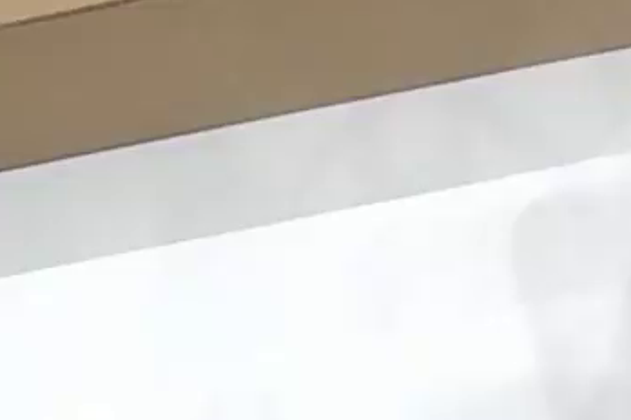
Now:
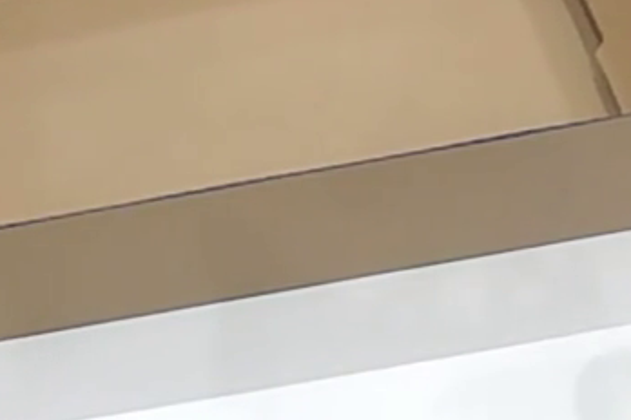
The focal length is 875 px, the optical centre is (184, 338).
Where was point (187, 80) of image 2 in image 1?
out of view
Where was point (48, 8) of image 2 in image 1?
out of view
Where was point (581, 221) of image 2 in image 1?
[521, 46]
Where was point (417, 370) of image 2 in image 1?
[338, 219]
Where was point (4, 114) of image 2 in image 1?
out of view
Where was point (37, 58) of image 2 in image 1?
out of view
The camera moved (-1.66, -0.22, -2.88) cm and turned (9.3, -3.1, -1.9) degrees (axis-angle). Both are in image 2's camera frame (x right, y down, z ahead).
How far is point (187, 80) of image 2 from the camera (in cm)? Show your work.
Match in image 1: out of view, so can't triangulate
Depth ≈ 36.4 cm
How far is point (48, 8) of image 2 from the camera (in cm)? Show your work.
Match in image 1: out of view, so can't triangulate
Depth ≈ 39.5 cm
